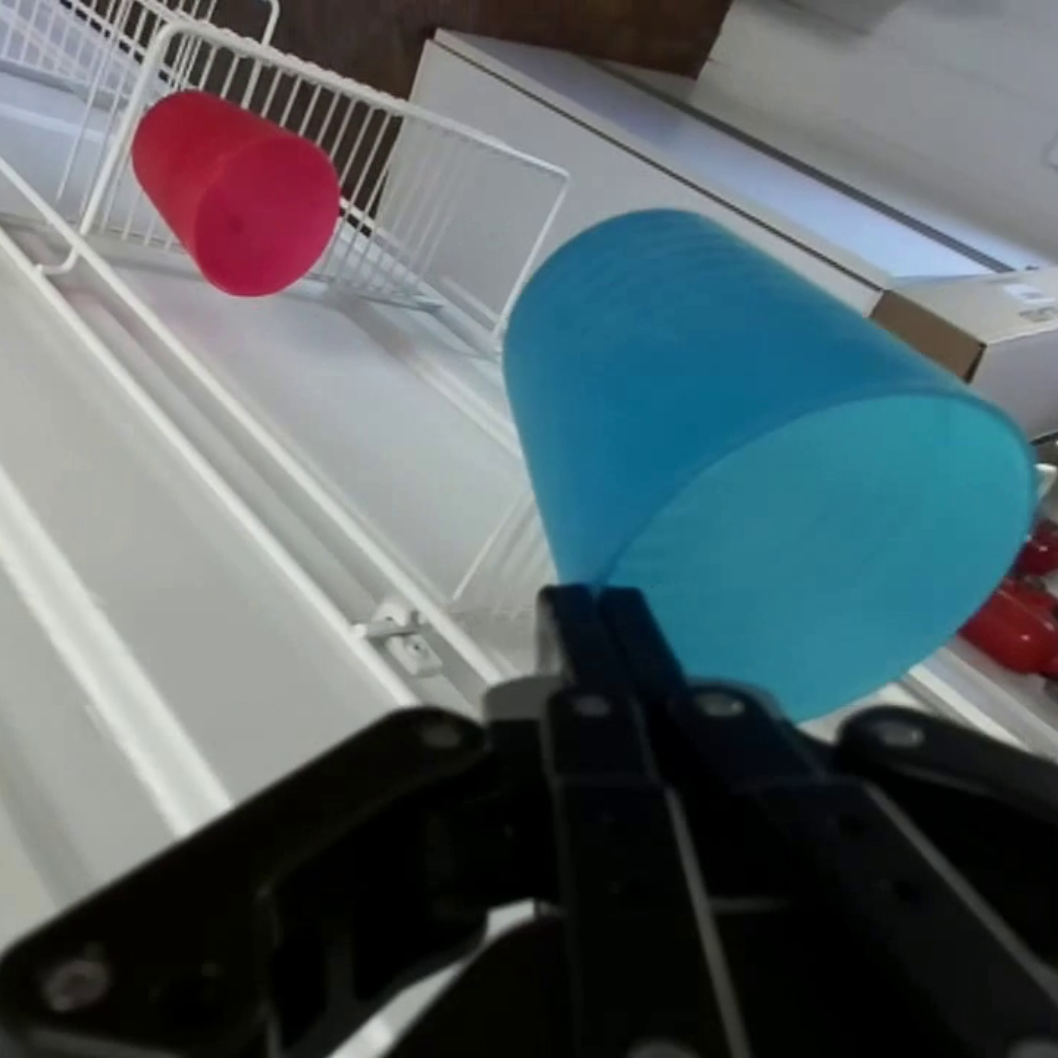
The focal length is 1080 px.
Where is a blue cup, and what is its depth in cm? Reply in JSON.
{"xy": [781, 479], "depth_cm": 15.3}
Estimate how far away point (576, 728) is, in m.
0.12
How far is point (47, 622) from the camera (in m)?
0.29
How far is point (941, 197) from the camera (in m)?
1.56
